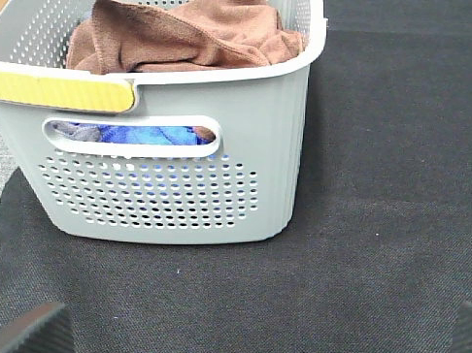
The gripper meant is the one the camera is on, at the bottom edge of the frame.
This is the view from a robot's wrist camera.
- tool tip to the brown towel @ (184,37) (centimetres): 41.7
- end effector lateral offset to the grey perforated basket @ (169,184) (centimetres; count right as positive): -6.9
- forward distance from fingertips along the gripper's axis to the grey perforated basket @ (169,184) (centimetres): 25.1
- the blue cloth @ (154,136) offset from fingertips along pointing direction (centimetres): 27.3
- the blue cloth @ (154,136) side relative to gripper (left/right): left
